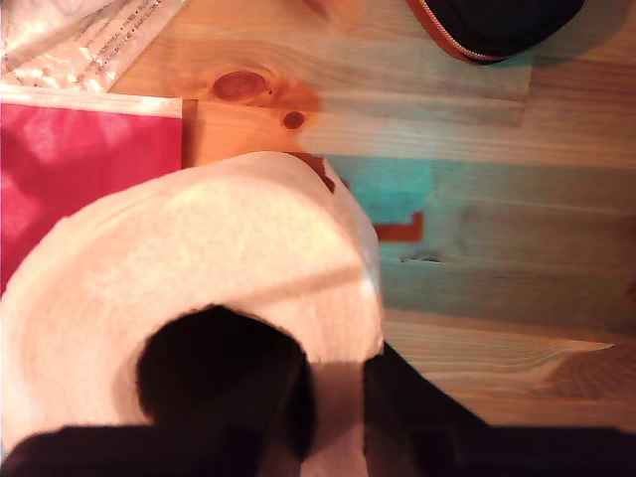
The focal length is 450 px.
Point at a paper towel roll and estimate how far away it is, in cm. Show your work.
Pixel: (248, 234)
Edges: (7, 290), (380, 321)
Size in pixels = √((380 - 7)² + (321 - 290)²) = 374 px
Real size ≈ 8.4 cm
Distance = focal length × real size / size in pixels = 450 × 8.4 / 374 = 10.1 cm
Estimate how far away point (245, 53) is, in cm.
29.4
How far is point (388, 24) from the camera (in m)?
0.288
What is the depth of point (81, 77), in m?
0.299
